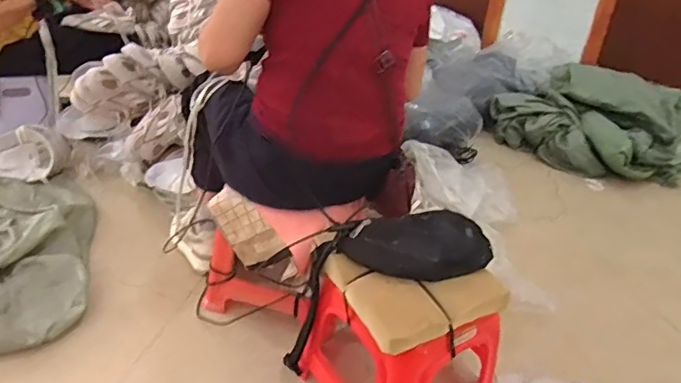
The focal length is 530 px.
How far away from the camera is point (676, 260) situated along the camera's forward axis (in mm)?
1632

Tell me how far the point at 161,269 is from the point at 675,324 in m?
1.289

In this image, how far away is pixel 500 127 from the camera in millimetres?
2209

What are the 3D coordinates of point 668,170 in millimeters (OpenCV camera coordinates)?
(1181, -77, 2033)

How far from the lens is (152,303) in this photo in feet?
4.212

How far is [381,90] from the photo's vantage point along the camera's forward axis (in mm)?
1033

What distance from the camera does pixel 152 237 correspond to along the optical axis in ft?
4.971

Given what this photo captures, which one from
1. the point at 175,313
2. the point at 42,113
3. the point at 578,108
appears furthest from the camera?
the point at 578,108

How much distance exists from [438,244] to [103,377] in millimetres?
725

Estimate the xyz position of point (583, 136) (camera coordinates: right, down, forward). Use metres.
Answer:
(0.911, -0.209, 2.091)

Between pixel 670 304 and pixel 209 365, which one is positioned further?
pixel 670 304

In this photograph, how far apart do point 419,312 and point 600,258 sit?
0.924 meters

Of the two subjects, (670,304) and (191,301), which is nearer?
(191,301)

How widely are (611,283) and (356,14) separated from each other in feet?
3.351

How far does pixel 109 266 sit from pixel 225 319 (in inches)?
15.58

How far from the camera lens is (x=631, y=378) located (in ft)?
4.110

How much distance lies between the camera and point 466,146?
6.537 ft

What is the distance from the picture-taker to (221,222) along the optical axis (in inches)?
45.25

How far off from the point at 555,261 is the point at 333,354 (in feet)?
2.202

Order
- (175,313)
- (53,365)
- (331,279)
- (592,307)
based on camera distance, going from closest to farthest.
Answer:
(331,279)
(53,365)
(175,313)
(592,307)

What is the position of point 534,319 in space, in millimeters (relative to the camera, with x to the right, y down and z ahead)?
(454, 301, 1316)

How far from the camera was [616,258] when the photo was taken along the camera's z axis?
1592 millimetres

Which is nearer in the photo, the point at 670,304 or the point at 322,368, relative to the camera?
the point at 322,368
